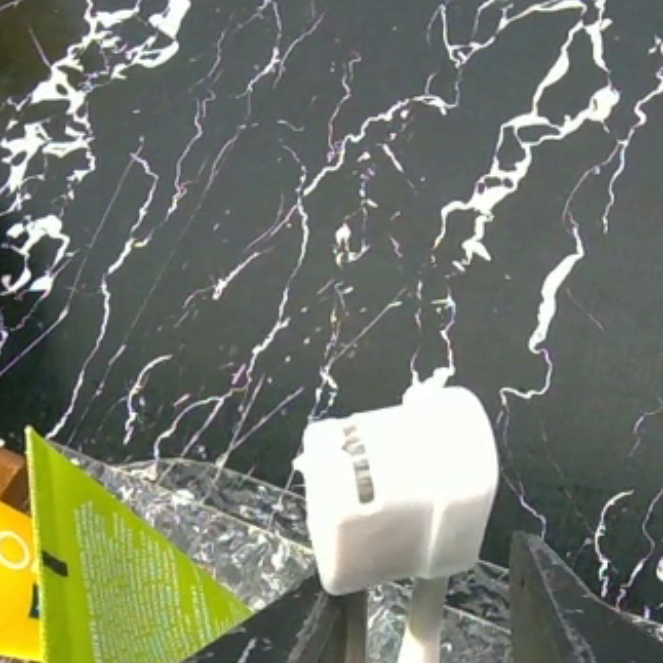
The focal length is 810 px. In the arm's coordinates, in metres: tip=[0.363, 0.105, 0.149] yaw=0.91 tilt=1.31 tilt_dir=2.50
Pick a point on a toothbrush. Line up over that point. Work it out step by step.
Toothbrush: at (399, 491)
Spot straight below the gripper: (441, 558)
Error right in the picture ≈ -0.002 m
Error up in the picture ≈ -0.004 m
Picture right, in the arm's axes = (cos(yaw), sin(yaw)) = (cos(0.91), sin(0.91)) = (0.614, 0.790)
Picture up, in the arm's axes = (-sin(yaw), cos(yaw)) = (-0.790, 0.614)
Move = error right × picture right + error up × picture up = -0.002 × (0.614, 0.790) + (-0.004) × (-0.790, 0.614) = (0.002, -0.004) m
New position = tip + move = (0.363, 0.105) + (0.002, -0.004) = (0.365, 0.101) m
Distance to move = √(0.002² + (-0.004)²) = 0.004 m
Already lined up (within 0.02 m)? 0.004 < 0.02, so yes
